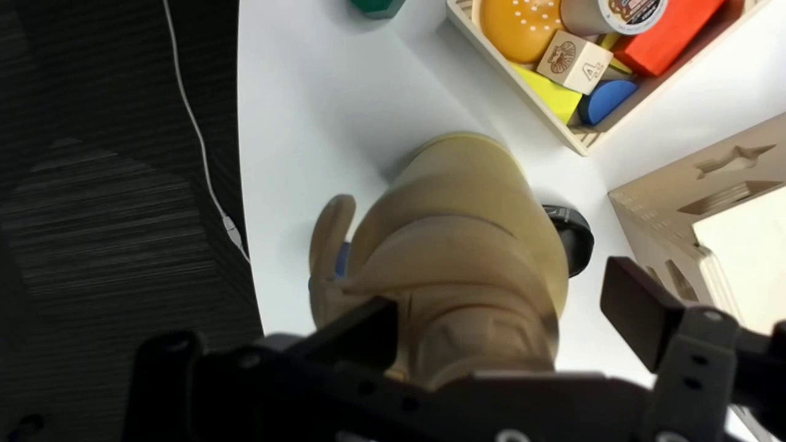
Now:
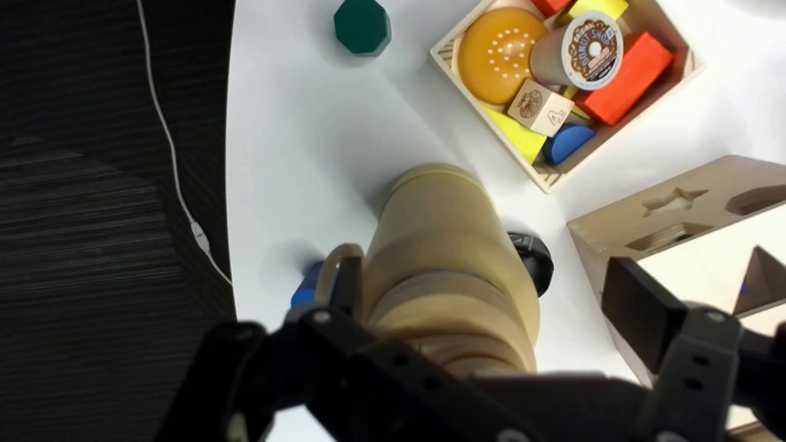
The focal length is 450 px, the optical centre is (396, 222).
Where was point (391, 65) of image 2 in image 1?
[407, 25]
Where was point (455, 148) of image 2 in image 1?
[479, 114]
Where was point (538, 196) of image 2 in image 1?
[575, 163]
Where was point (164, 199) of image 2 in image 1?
[196, 194]
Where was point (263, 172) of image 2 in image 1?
[276, 150]
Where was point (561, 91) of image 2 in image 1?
[598, 41]
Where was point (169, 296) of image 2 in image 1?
[205, 290]
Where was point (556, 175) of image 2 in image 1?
[594, 135]
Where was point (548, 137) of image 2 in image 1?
[583, 95]
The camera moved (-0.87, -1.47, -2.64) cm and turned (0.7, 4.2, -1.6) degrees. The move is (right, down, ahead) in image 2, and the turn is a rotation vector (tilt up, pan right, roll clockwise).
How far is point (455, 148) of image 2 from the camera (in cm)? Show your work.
Match in image 1: (479, 114)
Lens distortion: small
Without the rotation = (479, 114) rotated by (-0.7, -4.2, 1.6) degrees = (448, 123)
Parallax in y = 123 − 148 = -25 px
Pixels from centre = 123 − 222 = -99 px
Depth = (focal length × move down − pixels from centre × move ahead) / parallax = (450 × (-1.47) − (-99) × (-2.64)) / (-25) = (-661.5 − 261.36) / (-25) = -922.86 / (-25) = 36.9 cm
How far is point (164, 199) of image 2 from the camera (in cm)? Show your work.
Match in image 1: (196, 194)
Lens distortion: small
Without the rotation = (196, 194) rotated by (-0.7, -4.2, 1.6) degrees = (156, 192)
Parallax in x = 156 − 164 = -8 px, too small to triangulate
Depth by eye ≈ 120.0 cm
